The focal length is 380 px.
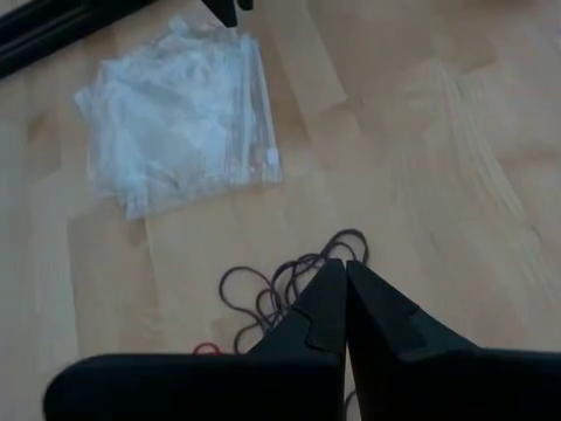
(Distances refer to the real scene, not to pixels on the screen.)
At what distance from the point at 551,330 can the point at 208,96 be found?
34.4cm

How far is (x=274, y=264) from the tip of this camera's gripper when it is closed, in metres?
0.20

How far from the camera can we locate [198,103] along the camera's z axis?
1.239 ft

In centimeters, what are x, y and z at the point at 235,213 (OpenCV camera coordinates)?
(-3.8, 0.3, 33.3)

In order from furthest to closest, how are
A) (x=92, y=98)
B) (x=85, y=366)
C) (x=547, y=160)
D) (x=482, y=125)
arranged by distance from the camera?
(x=92, y=98) > (x=482, y=125) > (x=547, y=160) > (x=85, y=366)

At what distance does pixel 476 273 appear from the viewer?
0.862 feet

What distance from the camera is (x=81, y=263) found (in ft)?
1.20

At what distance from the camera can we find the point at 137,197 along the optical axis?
0.37 metres

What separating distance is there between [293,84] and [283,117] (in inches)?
1.39

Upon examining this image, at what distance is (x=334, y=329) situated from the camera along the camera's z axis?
65 millimetres

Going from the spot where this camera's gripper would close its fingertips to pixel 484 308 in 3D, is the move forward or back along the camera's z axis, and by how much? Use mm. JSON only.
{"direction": "forward", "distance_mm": 147}

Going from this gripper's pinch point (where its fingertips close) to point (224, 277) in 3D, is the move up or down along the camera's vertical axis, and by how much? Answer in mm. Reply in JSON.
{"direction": "down", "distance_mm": 37}

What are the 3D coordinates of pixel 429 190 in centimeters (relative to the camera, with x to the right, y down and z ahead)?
(11.7, -1.6, 29.0)

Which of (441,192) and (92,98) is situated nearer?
(441,192)

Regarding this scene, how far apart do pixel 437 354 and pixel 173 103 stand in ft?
1.24

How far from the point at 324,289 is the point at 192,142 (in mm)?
310

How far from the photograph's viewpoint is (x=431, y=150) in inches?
11.75

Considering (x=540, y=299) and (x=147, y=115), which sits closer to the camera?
(x=540, y=299)

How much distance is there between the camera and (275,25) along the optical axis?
0.38 metres

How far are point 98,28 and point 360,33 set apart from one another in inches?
12.29

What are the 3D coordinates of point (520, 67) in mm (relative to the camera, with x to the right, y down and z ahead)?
(197, -117, 297)

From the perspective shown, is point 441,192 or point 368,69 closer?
point 441,192

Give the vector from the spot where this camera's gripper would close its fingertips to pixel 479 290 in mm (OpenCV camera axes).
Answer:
(124, 38, 150)

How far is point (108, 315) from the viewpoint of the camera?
34.1 centimetres

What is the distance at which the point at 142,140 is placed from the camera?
384mm

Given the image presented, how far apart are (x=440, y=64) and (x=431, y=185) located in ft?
0.36

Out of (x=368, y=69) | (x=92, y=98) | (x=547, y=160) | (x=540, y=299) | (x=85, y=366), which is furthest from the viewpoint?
(x=92, y=98)
